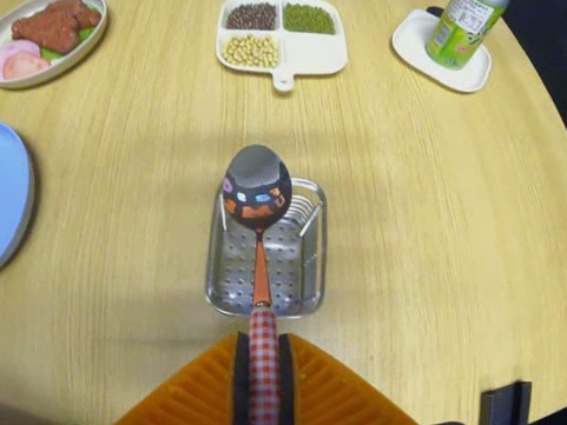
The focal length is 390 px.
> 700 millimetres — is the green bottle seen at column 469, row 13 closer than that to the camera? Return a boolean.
true
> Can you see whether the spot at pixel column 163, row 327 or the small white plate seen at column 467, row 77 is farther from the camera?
the small white plate seen at column 467, row 77
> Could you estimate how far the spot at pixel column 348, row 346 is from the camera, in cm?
31.0 centimetres
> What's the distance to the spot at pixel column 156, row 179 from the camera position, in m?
0.355 metres
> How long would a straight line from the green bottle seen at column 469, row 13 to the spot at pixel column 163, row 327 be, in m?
0.469 metres
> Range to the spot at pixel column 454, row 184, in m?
0.373 metres
